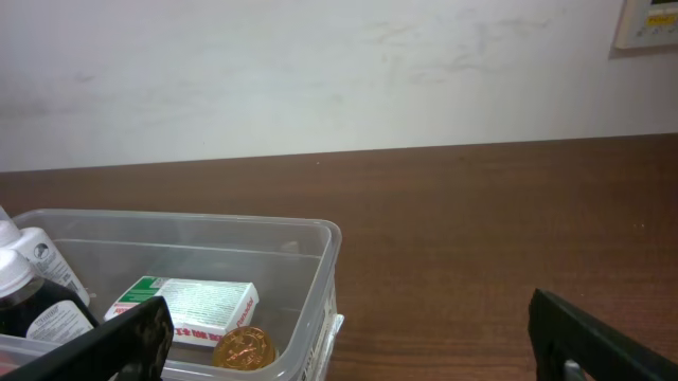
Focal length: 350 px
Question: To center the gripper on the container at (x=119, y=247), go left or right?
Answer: left

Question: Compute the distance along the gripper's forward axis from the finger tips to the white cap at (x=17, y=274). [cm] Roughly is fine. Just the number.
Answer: 12

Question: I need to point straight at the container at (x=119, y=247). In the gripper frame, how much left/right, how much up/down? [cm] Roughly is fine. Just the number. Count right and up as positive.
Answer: -21, -12

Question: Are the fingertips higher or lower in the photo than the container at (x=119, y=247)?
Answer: lower

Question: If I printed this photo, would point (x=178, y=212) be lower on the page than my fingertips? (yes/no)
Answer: no

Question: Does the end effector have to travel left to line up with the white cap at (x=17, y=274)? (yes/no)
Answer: yes

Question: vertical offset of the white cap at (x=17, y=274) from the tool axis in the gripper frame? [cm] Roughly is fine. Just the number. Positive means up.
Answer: -8

